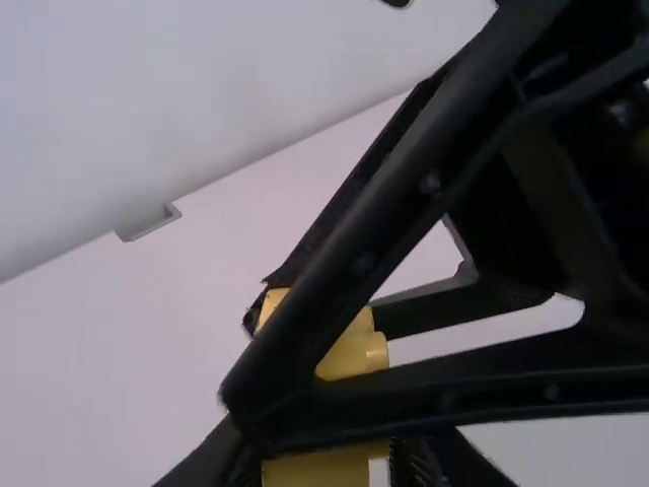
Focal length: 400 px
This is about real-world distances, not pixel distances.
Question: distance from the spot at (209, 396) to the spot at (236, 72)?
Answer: Around 34.5 centimeters.

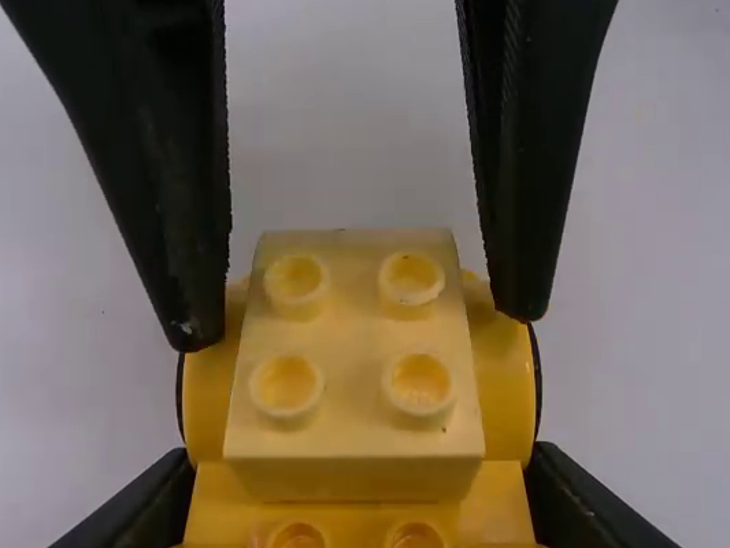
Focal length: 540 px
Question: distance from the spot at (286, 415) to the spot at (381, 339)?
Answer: Around 1.6 centimeters.

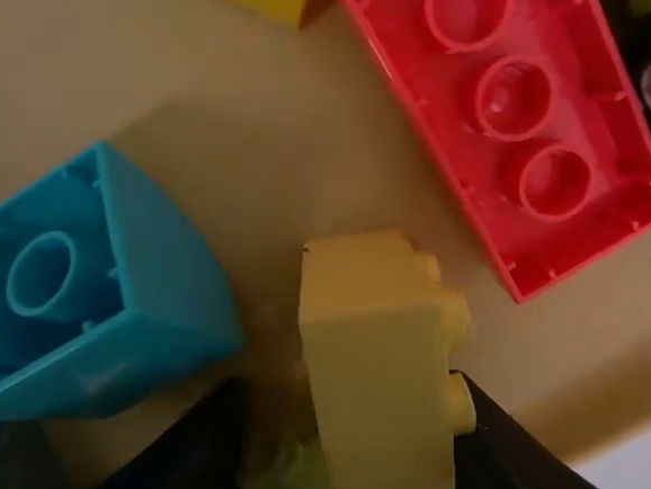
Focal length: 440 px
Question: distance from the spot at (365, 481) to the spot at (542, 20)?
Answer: Around 7.9 centimeters.

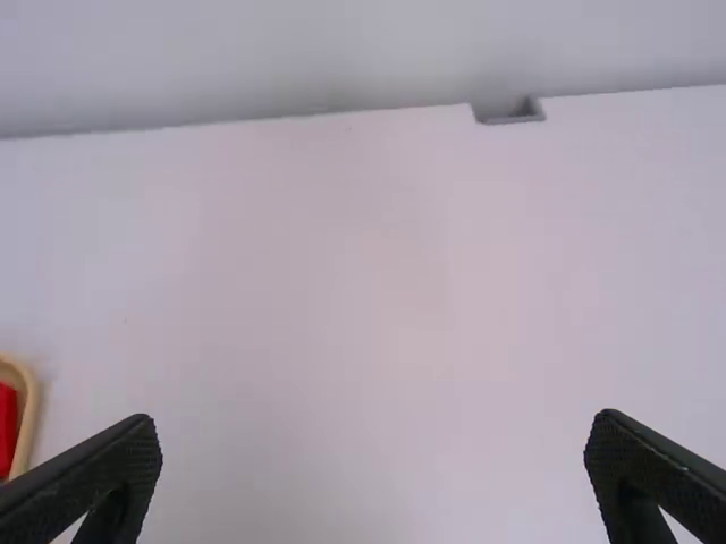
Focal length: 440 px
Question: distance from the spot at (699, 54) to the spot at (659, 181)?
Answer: Around 16.6 centimeters.

